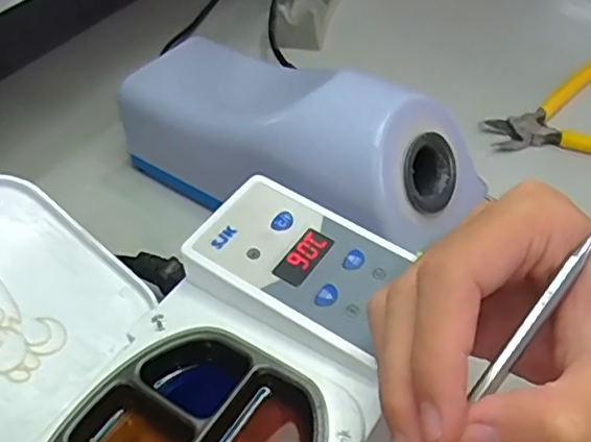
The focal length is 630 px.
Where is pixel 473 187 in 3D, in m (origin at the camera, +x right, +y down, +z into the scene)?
(0.093, -0.018, 0.327)

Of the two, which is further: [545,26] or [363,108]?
[545,26]

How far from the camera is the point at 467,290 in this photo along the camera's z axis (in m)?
0.172

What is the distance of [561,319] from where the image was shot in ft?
0.621

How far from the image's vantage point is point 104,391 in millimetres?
245

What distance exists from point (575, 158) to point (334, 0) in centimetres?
26.2

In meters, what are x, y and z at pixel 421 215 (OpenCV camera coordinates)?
(0.061, -0.003, 0.305)

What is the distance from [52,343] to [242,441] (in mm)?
97

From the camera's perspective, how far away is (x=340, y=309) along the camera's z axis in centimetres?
25.7

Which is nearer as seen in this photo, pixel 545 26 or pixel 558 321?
pixel 558 321

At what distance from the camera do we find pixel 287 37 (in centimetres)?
51.1

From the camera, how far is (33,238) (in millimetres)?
293

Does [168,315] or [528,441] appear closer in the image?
[528,441]

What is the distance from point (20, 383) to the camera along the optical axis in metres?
0.265

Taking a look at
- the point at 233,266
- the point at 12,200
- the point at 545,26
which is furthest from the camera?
the point at 545,26

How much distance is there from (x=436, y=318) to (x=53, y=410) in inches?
6.98

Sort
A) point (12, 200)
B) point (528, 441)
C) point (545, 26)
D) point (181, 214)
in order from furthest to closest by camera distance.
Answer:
point (545, 26)
point (181, 214)
point (12, 200)
point (528, 441)

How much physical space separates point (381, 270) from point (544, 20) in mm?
413

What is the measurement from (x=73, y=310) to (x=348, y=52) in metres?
0.465

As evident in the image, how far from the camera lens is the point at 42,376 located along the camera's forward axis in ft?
0.883

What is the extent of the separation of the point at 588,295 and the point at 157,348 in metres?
0.161

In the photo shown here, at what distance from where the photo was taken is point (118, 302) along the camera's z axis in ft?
0.964

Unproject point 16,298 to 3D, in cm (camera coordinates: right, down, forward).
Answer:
(-12.4, 3.5, 27.9)
